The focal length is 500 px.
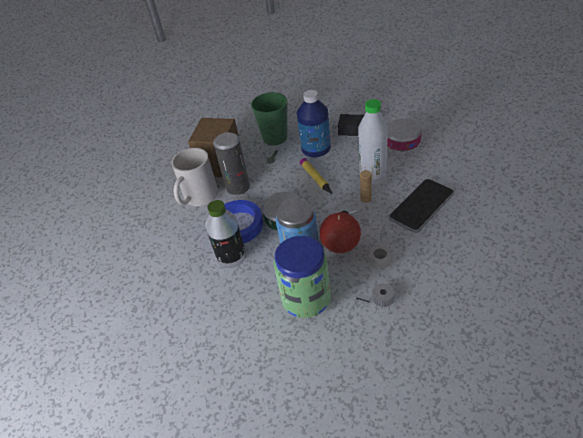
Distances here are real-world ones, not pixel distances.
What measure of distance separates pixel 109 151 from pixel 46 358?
0.566m

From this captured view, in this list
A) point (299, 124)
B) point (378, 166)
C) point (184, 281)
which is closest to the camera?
point (184, 281)

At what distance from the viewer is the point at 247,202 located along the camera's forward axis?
3.429ft

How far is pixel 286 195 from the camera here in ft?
3.375

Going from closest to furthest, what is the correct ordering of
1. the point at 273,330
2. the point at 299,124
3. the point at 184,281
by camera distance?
the point at 273,330, the point at 184,281, the point at 299,124

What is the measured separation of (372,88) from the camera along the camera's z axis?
4.375 feet

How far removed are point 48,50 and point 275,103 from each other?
3.175 feet

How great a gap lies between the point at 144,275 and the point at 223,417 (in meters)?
0.337

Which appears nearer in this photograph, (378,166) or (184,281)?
(184,281)

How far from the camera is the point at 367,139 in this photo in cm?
99.2

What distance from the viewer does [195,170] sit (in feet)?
3.352

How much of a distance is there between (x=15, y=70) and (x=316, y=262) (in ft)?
4.451

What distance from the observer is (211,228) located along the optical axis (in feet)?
2.923

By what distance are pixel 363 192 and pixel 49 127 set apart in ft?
2.924

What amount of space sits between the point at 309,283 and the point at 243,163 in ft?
1.197

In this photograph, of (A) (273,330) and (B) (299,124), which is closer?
(A) (273,330)

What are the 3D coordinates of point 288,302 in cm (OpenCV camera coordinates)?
(-0.5, 13.9, 83.9)

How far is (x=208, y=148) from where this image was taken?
109.0 centimetres

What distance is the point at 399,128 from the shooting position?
1142 millimetres

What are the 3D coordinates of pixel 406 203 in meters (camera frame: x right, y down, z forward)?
(0.233, -0.032, 1.012)

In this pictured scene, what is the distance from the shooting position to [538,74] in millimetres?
1291

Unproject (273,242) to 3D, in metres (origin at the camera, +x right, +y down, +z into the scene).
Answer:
(-0.035, 0.046, 0.992)
